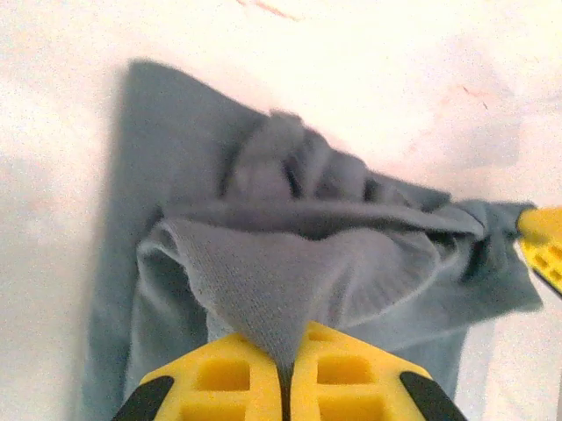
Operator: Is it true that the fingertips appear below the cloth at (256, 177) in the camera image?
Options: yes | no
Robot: yes
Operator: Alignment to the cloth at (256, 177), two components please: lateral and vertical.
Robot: left 13 mm; up 19 mm
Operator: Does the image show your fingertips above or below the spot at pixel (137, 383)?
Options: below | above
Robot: above
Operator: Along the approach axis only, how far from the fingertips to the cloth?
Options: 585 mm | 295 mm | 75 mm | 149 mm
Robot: 75 mm
